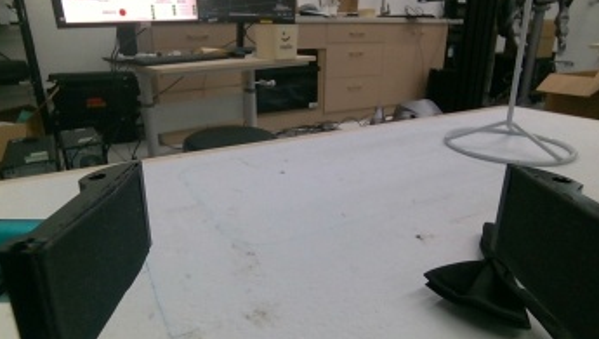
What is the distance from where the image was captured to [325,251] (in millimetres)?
242

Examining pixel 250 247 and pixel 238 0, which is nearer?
pixel 250 247

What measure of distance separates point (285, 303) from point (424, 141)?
337 millimetres

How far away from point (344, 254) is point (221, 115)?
6.185ft

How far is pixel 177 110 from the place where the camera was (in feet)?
5.99

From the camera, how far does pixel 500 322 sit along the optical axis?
0.614 ft

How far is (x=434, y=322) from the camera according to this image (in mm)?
187

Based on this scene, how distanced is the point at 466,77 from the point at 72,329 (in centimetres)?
205.9

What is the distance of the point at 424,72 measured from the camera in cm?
329.2

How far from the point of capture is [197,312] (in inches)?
7.41

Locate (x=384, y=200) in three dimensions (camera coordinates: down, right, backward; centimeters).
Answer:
(2.5, 6.9, -31.3)

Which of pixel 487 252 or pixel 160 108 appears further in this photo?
pixel 160 108

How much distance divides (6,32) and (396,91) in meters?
2.91

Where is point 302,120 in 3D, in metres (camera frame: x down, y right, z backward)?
(-0.374, 0.023, -2.880)

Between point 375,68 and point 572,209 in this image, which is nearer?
point 572,209

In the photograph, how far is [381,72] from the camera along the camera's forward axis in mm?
3068

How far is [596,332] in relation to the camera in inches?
2.63

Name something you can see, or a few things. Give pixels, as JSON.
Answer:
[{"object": "bow tie", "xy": [474, 285]}]
